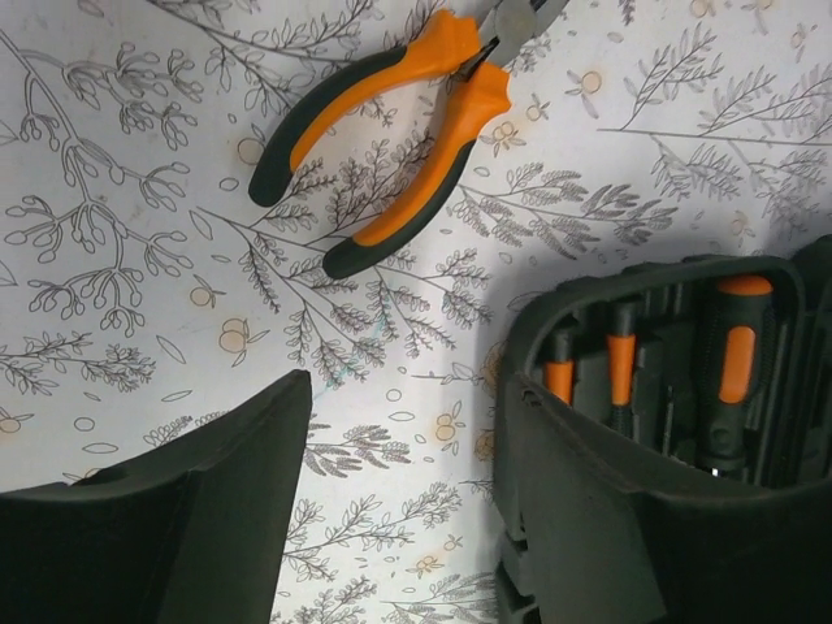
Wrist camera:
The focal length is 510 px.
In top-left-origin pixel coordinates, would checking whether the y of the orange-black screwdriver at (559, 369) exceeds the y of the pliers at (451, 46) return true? yes
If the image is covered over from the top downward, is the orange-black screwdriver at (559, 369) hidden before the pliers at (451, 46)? no
